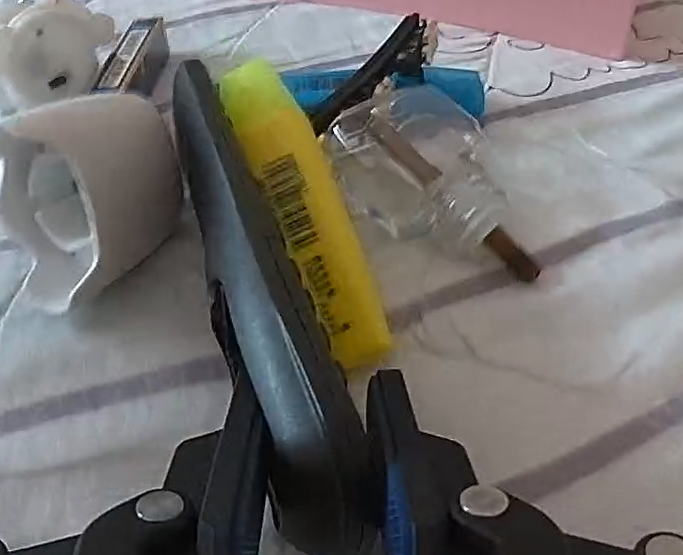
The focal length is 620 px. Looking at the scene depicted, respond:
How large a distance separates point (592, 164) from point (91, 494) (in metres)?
0.19

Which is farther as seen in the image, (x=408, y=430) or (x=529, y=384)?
(x=529, y=384)

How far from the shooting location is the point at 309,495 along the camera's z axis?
0.09 metres

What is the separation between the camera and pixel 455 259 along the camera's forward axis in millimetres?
175

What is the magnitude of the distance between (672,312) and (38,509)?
0.17 metres

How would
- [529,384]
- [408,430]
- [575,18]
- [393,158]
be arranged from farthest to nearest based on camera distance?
[575,18] → [393,158] → [529,384] → [408,430]

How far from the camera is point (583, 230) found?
0.18m

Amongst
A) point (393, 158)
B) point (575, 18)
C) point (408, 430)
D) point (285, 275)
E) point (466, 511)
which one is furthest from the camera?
point (575, 18)

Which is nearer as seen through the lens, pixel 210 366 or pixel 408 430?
pixel 408 430

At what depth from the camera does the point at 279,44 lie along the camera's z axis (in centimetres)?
25.9

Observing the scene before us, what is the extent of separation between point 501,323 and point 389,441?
0.07m

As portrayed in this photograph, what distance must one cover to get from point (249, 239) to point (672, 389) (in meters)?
0.11

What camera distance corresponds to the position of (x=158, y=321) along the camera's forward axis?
0.16m

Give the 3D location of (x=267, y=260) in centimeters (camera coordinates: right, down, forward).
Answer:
(-1.4, -0.3, 12.0)

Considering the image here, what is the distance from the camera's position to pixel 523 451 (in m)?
0.13

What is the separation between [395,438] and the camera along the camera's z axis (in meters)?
0.09

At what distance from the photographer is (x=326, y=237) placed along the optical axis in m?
0.15

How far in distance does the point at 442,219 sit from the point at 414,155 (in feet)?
0.08

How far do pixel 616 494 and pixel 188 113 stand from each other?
14.5 cm

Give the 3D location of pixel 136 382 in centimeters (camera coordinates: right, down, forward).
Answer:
(-5.1, 2.7, 14.8)

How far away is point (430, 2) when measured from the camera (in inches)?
10.60

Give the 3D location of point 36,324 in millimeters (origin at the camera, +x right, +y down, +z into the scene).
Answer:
(-85, 14, 159)

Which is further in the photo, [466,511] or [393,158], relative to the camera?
[393,158]
